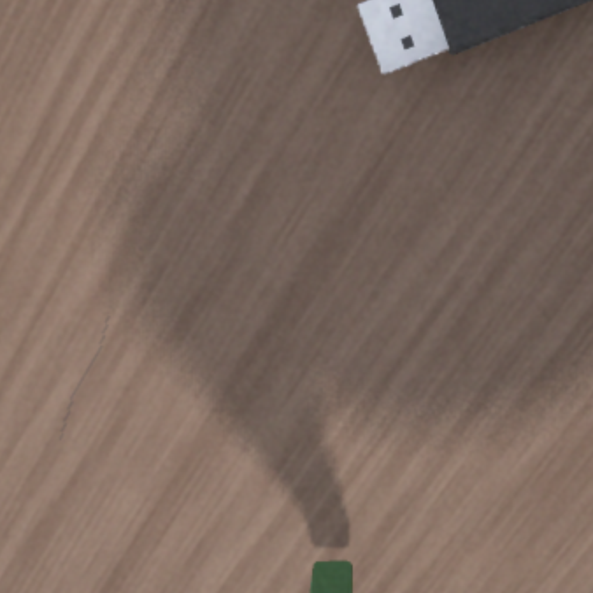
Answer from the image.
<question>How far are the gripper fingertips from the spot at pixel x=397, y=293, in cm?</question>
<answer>5.8 cm</answer>
